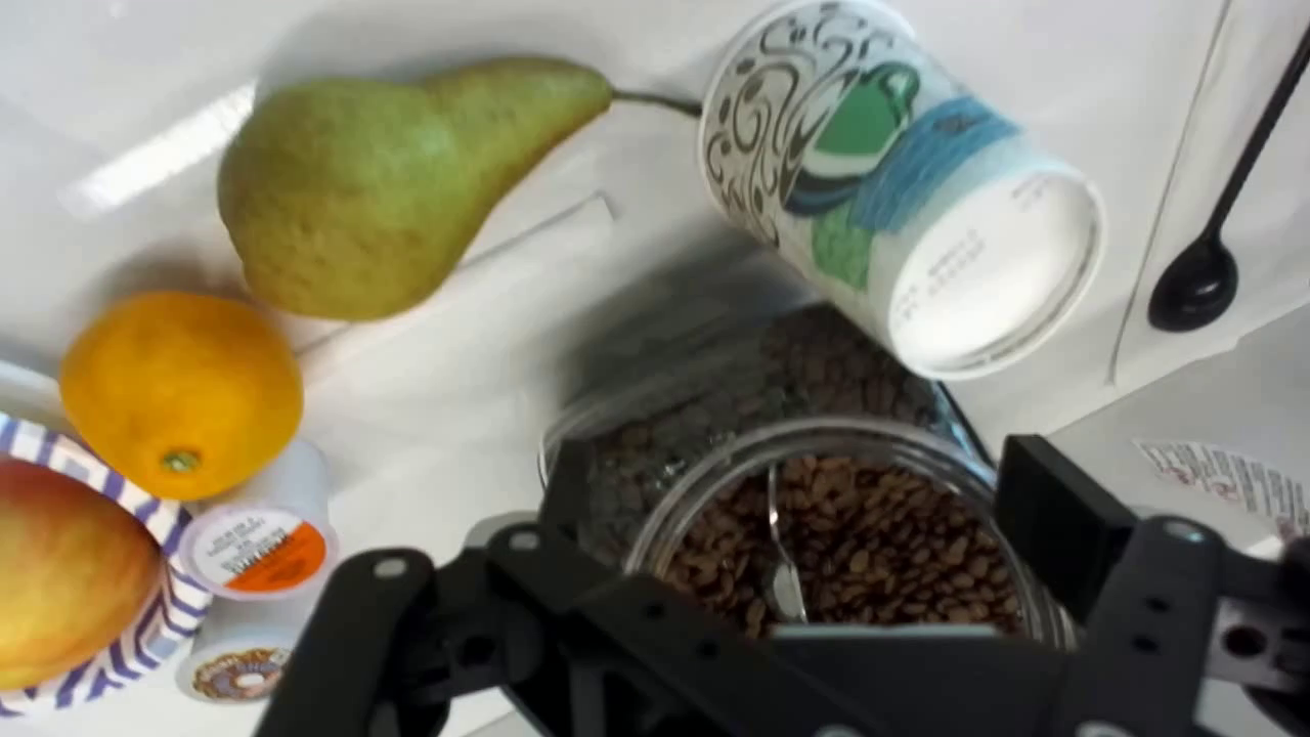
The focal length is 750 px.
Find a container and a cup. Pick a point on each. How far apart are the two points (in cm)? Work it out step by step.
Container: pixel (880, 441), depth ≈ 21.1 cm
Cup: pixel (903, 192), depth ≈ 18.2 cm
Offset across the image ≈ 6.3 cm
Depth offset = 21.1 - 18.2 = 2.9 cm
Distance = √(offset across the image² + depth offset²) = √(6.3² + 2.9²) = 6.9 cm
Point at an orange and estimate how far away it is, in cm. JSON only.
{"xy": [179, 372], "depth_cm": 21.2}
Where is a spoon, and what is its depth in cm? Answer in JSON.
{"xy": [784, 595], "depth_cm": 27.8}
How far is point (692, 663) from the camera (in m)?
0.083
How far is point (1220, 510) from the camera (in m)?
0.357
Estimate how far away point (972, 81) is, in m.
0.277
